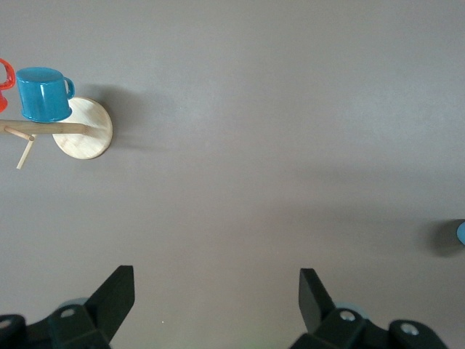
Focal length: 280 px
Query: Gripper needs to go left or right to reach the blue cup?
Result: left
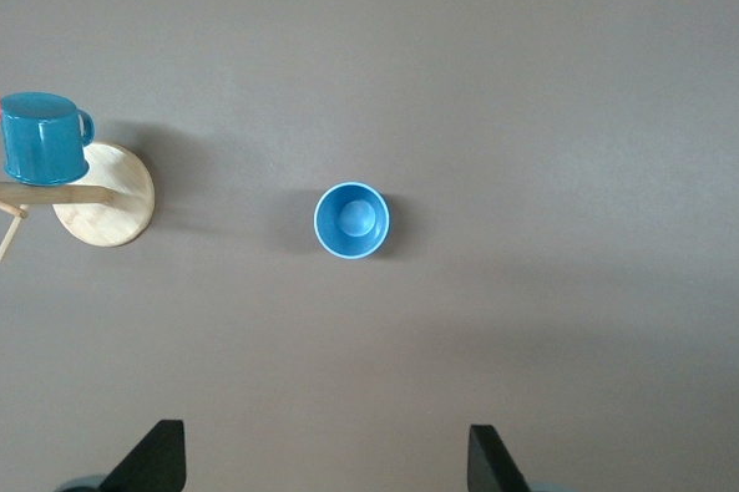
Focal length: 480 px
Query: Gripper needs to go left or right to reach the blue cup located at <45, 138>?
Result: left
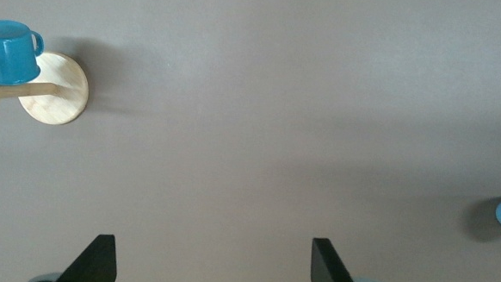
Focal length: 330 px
Query: Gripper needs to go left or right to reach the blue cup located at <7, 51>?
Result: left
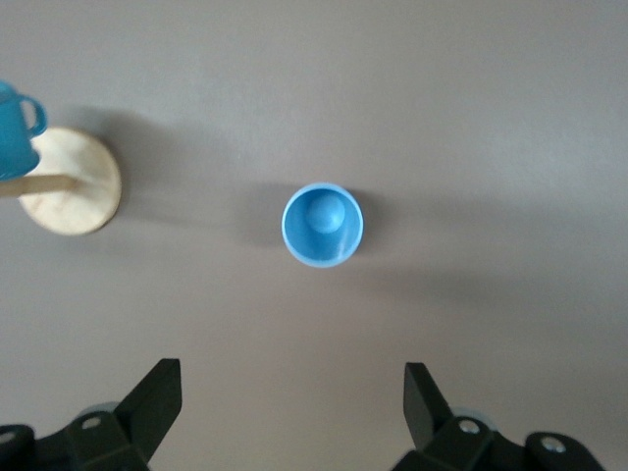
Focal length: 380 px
Query: Gripper needs to go left or right to reach the blue cup located at <324, 221>?
Result: right
